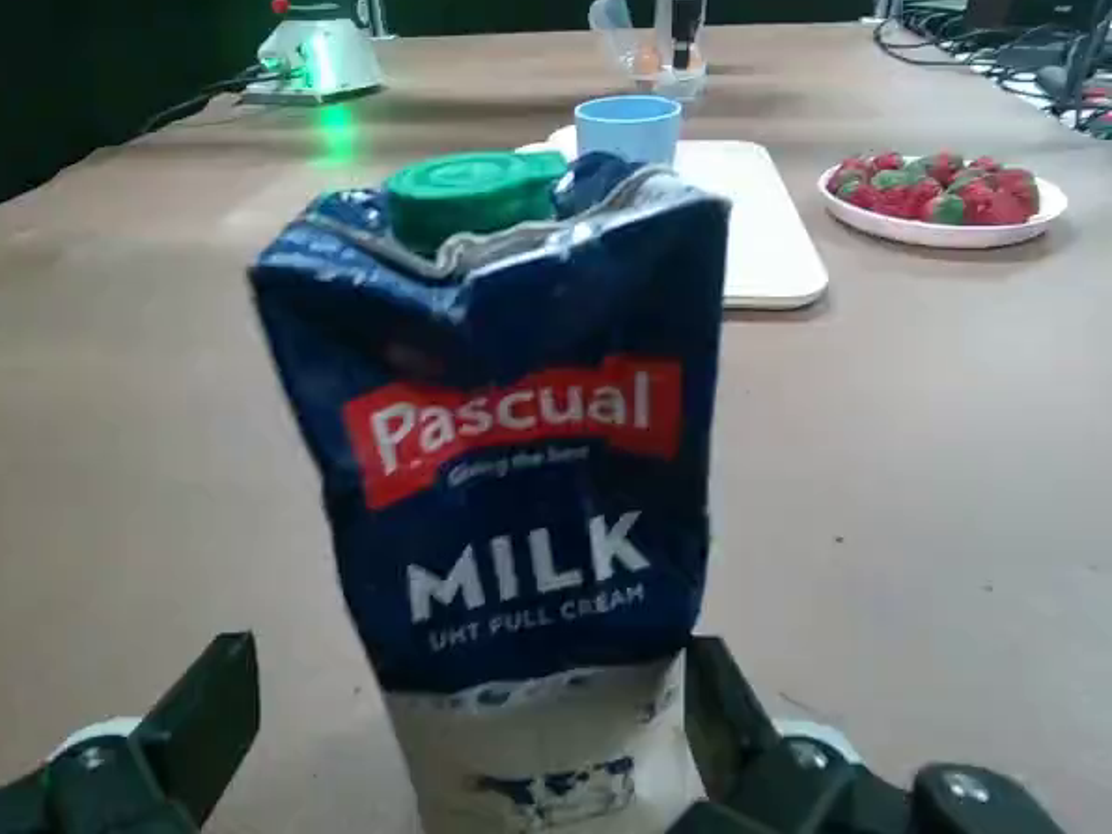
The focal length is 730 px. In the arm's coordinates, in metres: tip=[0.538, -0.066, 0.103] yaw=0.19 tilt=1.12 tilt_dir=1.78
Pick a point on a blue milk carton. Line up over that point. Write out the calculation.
Blue milk carton: at (517, 482)
Spot straight below the gripper: (477, 642)
Gap right in the image ≈ 0.011 m
Gap up in the image ≈ -0.012 m (as if seen from straight overhead; perspective puts the point's pixel above the landing spot)
Image right, in the arm's axes = (cos(yaw), sin(yaw)) = (cos(0.19), sin(0.19)) = (0.982, 0.189)
Image up, in the arm's axes = (-sin(yaw), cos(yaw)) = (-0.189, 0.982)
Move = gap right · image right + gap up · image up = 0.011 · (0.982, 0.189) + (-0.012) · (-0.189, 0.982) = (0.013, -0.010) m
Target = tip + move = (0.538, -0.066) + (0.013, -0.010) = (0.551, -0.076) m
Distance to move = √(0.013² + (-0.010)²) = 0.016 m
Lined up to begin with (within 0.02 m)? 0.016 < 0.02, so yes
